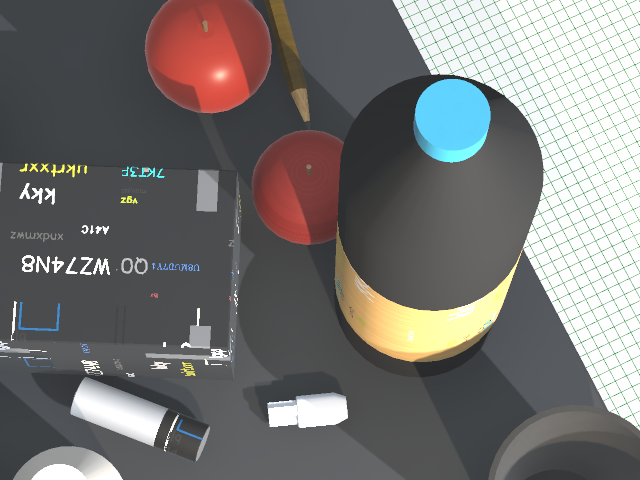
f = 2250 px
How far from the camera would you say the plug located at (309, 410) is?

116.7 cm.

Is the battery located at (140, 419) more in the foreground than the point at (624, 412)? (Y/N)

Y.

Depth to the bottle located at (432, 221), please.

93.7 cm.

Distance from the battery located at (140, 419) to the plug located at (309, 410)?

8.7 cm.

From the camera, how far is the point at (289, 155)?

115.9 cm.

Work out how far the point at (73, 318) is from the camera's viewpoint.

110.9 cm.

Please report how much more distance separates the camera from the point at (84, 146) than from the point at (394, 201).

27.6 cm.

